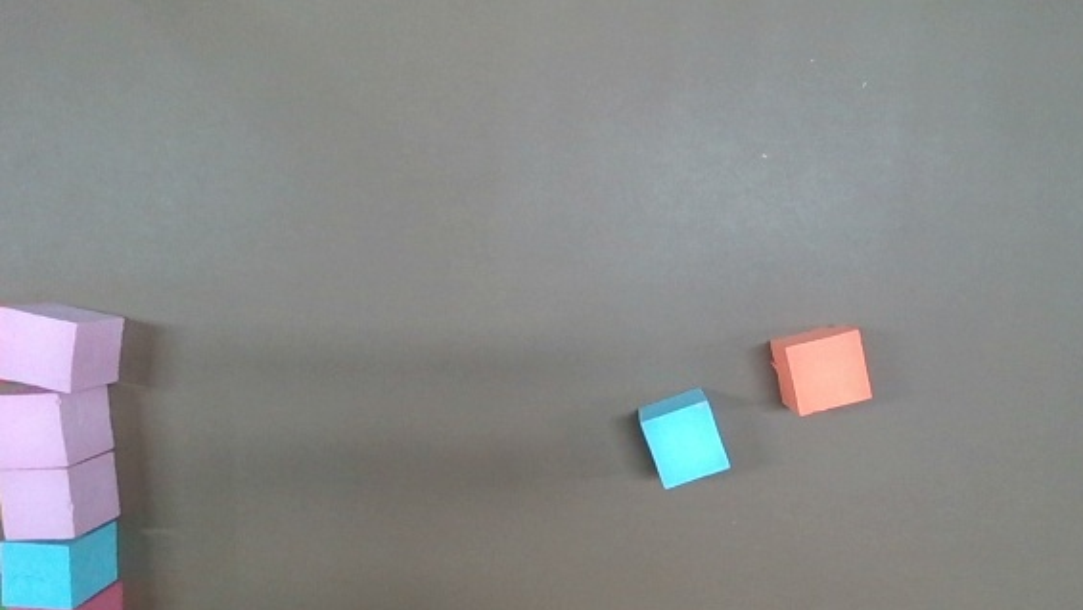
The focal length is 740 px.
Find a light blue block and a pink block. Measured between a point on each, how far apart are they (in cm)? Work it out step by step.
Light blue block: at (48, 576), depth: about 62.4 cm
Pink block: at (48, 428), depth: about 60.5 cm
Difference across the image: about 12.8 cm
Depth difference = 62.4 - 60.5 = 1.9 cm
Distance = sqrt(difference across the image^2 + depth difference^2) = sqrt(12.8^2 + 1.9^2) = 12.9 cm
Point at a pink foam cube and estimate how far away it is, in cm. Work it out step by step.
Pixel: (69, 501)
Edges: (54, 468), (65, 538)
Size in pixels = sqrt((65 - 54)^2 + (538 - 468)^2) = 71 px
Actual size: about 6.1 cm
Distance = focal length * actual size / size in pixels = 740 * 6.1 / 71 = 63.6 cm
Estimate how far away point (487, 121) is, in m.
0.626
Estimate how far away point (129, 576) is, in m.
0.692
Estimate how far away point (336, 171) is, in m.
0.632
